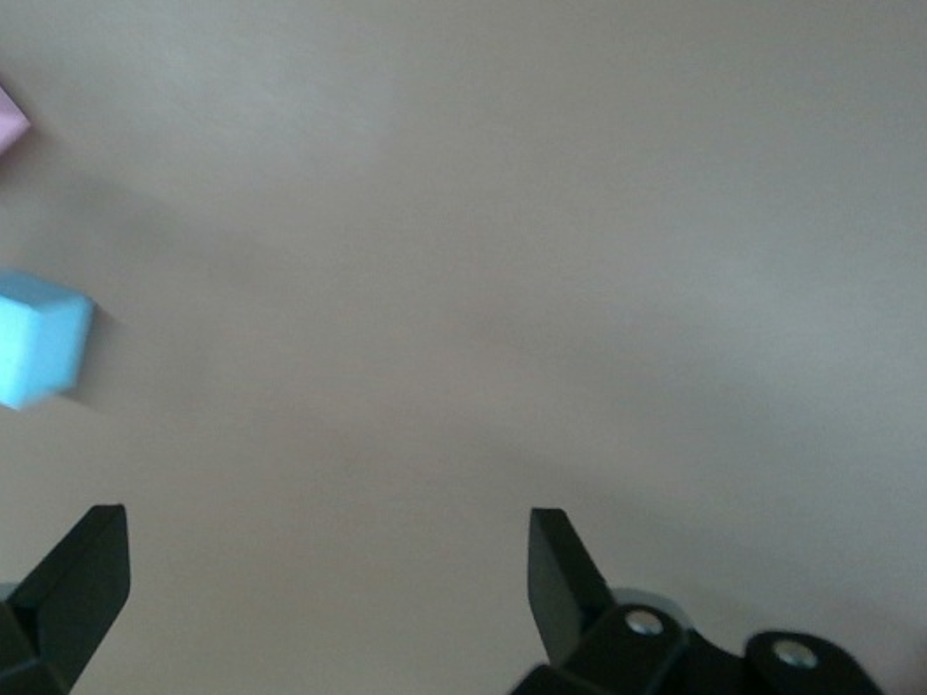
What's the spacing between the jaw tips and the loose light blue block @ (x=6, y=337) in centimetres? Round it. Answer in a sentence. From the fingertips, the distance to the loose light blue block @ (x=6, y=337) comes to 30 centimetres.
